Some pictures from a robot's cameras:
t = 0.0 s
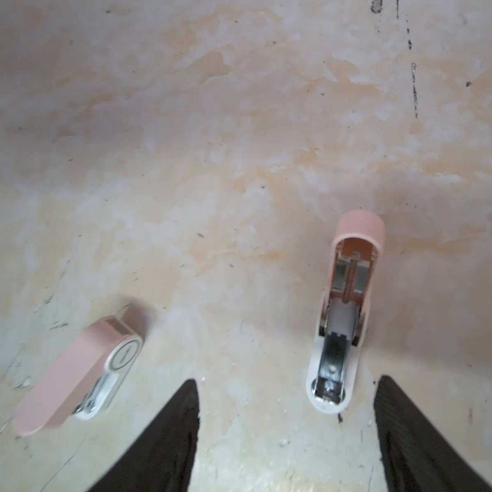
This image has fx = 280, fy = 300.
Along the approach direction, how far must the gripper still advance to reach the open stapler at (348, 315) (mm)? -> 59
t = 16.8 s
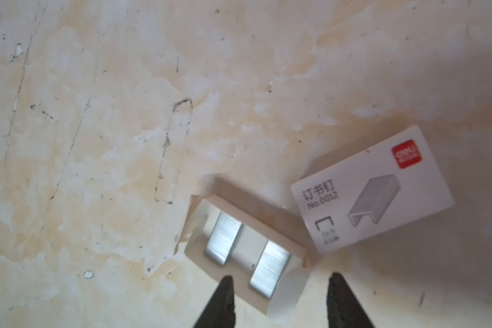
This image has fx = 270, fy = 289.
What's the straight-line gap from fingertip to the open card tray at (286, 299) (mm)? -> 27
